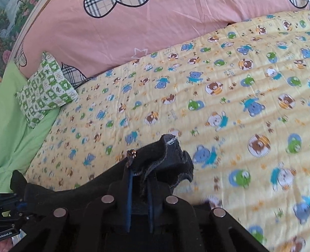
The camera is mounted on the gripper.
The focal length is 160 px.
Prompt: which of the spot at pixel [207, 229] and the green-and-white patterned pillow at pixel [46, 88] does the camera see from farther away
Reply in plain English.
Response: I'd go with the green-and-white patterned pillow at pixel [46, 88].

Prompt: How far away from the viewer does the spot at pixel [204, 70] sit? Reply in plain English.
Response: It's 291mm away.

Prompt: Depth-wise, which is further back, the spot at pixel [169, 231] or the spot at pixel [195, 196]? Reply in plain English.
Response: the spot at pixel [195, 196]

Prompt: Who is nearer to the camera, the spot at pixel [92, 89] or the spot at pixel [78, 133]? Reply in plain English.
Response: The spot at pixel [78, 133] is closest.

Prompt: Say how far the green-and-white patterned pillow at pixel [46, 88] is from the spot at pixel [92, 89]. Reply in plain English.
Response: It comes to 214mm.

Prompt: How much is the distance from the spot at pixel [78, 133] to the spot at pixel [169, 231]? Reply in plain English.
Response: That's roughly 428mm.

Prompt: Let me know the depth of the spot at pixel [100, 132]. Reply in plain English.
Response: 375mm or so.

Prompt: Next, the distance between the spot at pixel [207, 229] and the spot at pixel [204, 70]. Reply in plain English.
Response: Roughly 289mm in a straight line.

